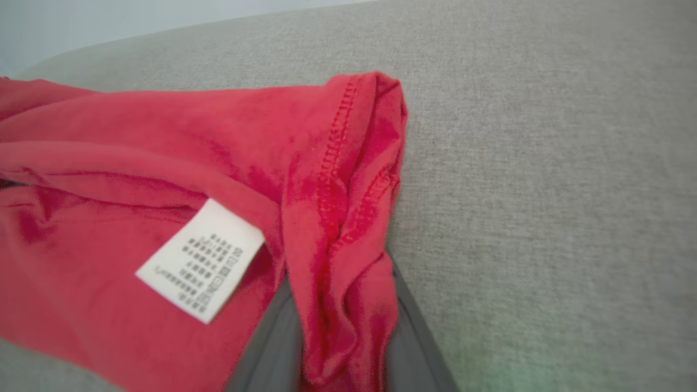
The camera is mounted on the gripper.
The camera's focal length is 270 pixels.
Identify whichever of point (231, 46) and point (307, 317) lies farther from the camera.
Point (231, 46).
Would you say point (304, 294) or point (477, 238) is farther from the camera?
Point (477, 238).
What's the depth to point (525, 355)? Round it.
Approx. 7 centimeters.
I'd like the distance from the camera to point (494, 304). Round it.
Approx. 8 centimeters.
